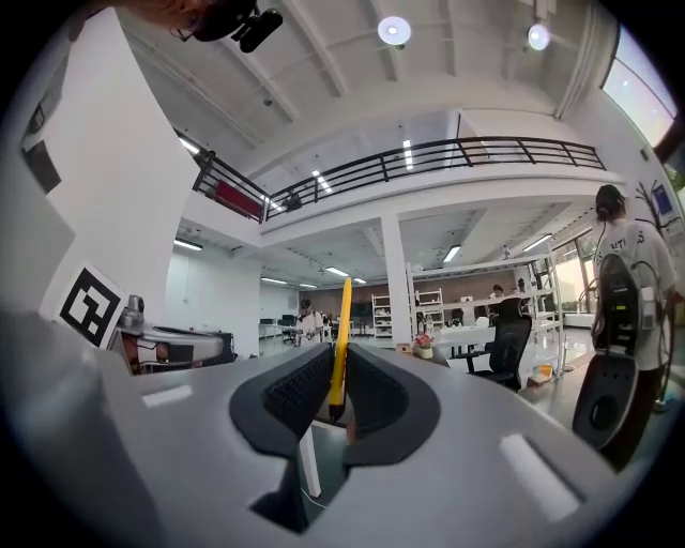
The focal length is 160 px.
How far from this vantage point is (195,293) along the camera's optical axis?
2.60 metres

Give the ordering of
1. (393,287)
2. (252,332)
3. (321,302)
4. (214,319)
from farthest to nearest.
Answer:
(321,302) > (252,332) > (214,319) > (393,287)

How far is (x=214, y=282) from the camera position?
3.04 meters

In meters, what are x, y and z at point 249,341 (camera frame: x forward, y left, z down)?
(3.605, 2.308, 1.816)

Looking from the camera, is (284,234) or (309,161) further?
(309,161)

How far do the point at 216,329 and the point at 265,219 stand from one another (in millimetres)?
2626

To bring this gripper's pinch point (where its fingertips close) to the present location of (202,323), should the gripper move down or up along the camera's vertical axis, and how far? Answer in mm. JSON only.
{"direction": "down", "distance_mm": 1039}

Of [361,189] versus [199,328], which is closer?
[361,189]

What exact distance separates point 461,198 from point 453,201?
0.12 metres

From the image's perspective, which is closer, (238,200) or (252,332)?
(238,200)

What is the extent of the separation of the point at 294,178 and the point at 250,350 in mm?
5827

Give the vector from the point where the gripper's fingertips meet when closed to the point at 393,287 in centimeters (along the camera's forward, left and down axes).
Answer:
(163.7, -59.5, 13.2)

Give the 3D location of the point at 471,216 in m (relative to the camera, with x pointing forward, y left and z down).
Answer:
(2.229, -2.225, -0.920)

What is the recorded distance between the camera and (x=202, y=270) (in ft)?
9.23

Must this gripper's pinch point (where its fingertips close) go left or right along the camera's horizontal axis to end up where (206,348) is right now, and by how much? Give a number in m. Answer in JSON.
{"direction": "left", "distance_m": 0.153}

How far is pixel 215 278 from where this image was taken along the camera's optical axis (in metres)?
3.07

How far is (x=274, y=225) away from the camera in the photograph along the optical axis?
263.9 cm

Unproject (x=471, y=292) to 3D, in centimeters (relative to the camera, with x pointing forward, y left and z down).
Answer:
(478.1, -463.7, 77.9)

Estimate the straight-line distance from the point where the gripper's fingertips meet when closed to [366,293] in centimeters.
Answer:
633.8

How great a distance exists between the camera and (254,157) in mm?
3871

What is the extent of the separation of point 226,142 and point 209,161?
274.5 centimetres

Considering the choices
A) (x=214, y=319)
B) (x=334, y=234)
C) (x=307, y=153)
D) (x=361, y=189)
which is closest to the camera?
(x=361, y=189)

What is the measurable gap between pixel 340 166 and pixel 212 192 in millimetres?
2407

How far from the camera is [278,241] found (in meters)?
2.62

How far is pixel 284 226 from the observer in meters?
2.60

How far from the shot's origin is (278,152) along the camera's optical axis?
132.94 inches

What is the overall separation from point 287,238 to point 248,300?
234.1 cm
